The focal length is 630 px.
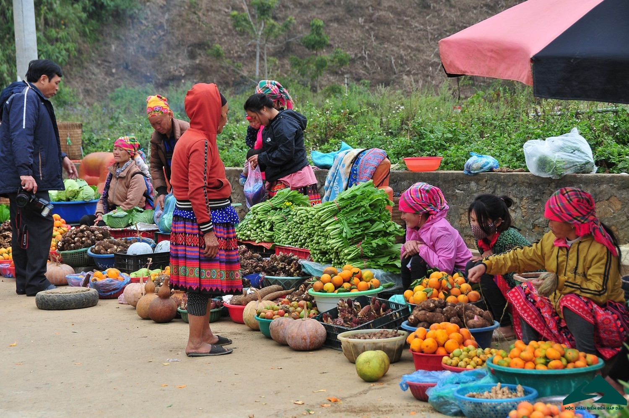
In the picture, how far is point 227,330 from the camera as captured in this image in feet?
19.2

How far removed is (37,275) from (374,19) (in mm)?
25519

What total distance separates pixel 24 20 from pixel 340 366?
392 inches

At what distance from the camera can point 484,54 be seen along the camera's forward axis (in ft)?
11.9

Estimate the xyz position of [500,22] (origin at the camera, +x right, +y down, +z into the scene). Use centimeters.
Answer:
(111, -112, 378)

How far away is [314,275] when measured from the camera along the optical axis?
20.1ft

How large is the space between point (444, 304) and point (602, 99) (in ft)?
6.39

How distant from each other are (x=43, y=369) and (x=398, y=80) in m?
24.5

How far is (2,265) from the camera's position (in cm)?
884

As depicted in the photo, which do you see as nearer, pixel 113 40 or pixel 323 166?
pixel 323 166

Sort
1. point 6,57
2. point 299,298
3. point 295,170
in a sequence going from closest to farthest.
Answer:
1. point 299,298
2. point 295,170
3. point 6,57

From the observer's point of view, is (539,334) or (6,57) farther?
(6,57)

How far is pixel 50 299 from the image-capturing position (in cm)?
675

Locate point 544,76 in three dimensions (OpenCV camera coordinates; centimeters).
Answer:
(114, -66, 313)

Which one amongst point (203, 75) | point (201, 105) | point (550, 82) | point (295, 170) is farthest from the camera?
point (203, 75)

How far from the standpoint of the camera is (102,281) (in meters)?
7.29

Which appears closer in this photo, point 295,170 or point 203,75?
point 295,170

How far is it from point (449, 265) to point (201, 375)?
2.22m

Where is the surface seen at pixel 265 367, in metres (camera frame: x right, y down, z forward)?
(-0.36, 1.16, 4.61)

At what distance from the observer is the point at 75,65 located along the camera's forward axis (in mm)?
28422

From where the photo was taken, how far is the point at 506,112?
10.1m

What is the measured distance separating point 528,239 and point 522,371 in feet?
12.2

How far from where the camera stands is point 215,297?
6492mm
